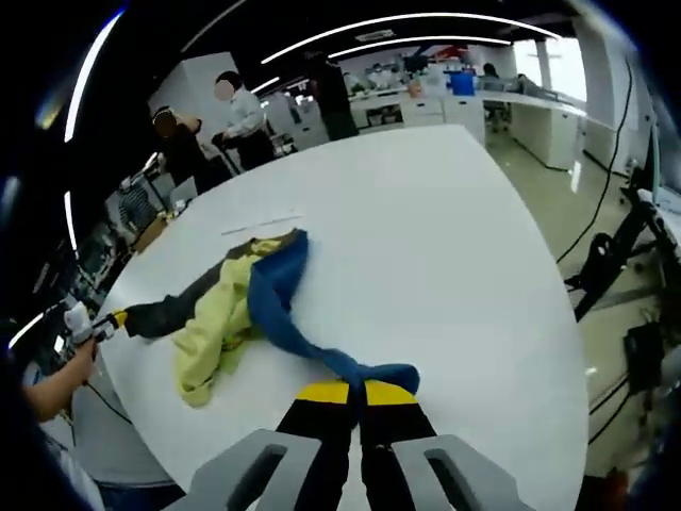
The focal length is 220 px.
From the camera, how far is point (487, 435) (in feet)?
0.446

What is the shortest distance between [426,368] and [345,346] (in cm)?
9.3

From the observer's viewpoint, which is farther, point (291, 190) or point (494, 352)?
point (291, 190)

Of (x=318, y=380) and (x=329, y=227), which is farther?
(x=329, y=227)

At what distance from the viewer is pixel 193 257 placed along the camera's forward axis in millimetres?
561

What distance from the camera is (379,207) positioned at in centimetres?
41.0

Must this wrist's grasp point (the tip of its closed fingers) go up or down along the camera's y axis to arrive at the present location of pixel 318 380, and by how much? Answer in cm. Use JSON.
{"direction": "down", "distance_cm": 6.3}

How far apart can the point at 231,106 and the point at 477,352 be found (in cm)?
198.7

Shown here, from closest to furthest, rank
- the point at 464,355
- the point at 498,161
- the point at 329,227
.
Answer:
the point at 464,355 < the point at 329,227 < the point at 498,161

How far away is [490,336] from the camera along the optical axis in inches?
7.83

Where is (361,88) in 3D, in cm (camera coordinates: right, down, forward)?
(21.1, -407.3, 375.6)

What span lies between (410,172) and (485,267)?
31.1 cm

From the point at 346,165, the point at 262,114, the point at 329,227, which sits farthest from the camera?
the point at 262,114

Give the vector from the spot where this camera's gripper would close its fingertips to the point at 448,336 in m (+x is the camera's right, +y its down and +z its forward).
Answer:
(0.091, 0.012, 0.089)

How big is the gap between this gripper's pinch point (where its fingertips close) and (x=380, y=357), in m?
0.106

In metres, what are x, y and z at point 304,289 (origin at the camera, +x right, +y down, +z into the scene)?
(-0.069, 0.023, 0.326)

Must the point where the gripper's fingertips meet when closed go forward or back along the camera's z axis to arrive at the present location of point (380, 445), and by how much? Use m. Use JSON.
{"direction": "back", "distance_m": 0.071}

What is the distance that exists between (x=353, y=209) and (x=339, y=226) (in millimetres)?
54

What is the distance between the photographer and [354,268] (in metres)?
0.323

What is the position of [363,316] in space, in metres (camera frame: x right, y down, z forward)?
(0.014, 0.052, 0.266)

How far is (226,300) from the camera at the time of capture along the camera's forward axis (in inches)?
11.54

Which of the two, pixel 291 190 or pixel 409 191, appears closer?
pixel 409 191

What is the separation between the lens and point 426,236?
1.056ft

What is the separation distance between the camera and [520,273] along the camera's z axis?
9.06 inches

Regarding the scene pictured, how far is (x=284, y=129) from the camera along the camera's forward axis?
6.770 ft

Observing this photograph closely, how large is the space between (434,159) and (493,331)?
457 mm

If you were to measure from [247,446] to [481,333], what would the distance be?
0.231 meters
